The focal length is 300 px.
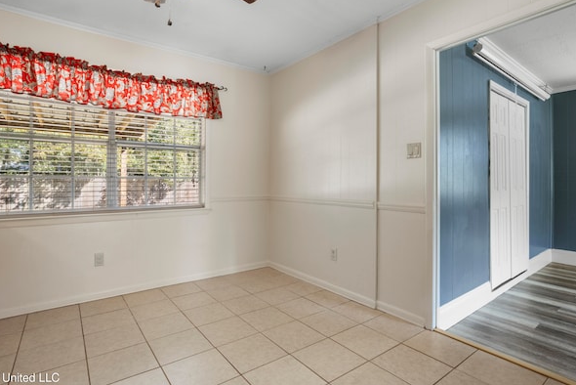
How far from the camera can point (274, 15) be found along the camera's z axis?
2629mm

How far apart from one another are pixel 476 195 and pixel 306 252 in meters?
1.81

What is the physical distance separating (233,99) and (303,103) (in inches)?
35.1

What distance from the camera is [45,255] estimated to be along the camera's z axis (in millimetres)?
2684

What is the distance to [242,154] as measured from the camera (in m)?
3.87

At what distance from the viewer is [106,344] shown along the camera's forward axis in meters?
2.14

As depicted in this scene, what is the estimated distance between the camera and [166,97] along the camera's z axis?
127 inches

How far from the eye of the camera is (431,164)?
2.31m

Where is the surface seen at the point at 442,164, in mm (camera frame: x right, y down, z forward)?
(1214, -220, 2397)

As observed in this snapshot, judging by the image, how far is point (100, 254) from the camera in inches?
116

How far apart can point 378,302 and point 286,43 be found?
2717 mm

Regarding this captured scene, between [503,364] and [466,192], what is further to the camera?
[466,192]

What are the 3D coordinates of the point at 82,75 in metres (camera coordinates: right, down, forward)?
(-1.88, -1.07, 2.76)

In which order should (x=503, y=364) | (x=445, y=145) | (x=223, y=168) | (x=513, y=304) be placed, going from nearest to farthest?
(x=503, y=364) < (x=445, y=145) < (x=513, y=304) < (x=223, y=168)

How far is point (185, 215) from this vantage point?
136 inches

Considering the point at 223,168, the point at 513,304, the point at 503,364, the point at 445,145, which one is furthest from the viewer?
the point at 223,168

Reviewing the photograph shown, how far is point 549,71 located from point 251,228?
4101 millimetres

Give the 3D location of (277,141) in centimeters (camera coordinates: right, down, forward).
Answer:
(-13, -67, 396)

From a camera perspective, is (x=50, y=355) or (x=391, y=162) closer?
(x=50, y=355)

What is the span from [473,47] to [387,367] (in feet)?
8.69

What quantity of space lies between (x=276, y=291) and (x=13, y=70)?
3.02 metres

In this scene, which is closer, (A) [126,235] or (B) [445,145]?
(B) [445,145]

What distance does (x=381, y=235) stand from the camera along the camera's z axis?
270cm
